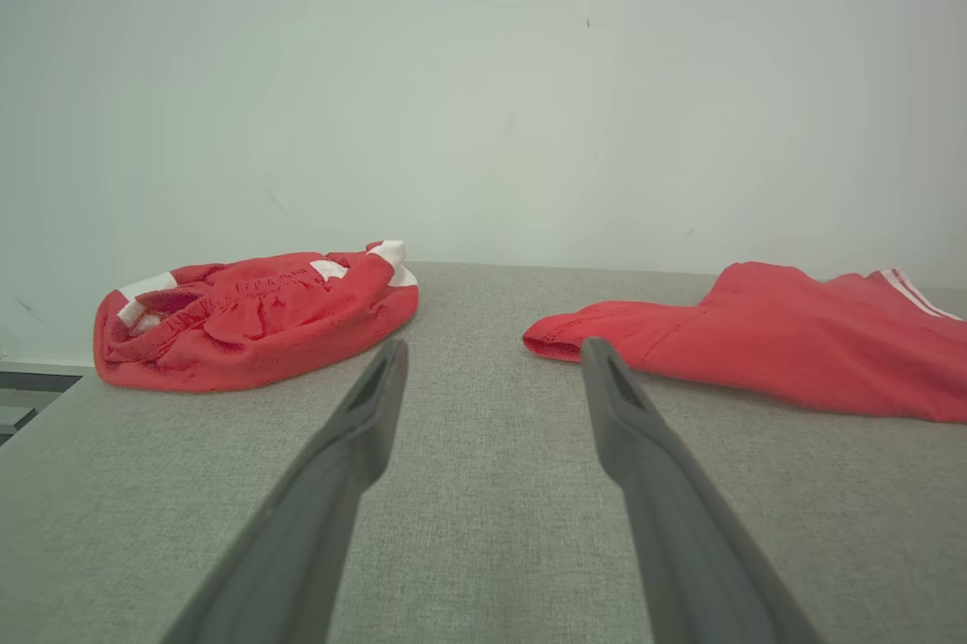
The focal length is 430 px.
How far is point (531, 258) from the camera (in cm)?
63.9
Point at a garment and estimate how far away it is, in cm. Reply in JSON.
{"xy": [216, 327], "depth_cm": 28.0}
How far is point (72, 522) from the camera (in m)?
0.202
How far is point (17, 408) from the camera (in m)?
0.623
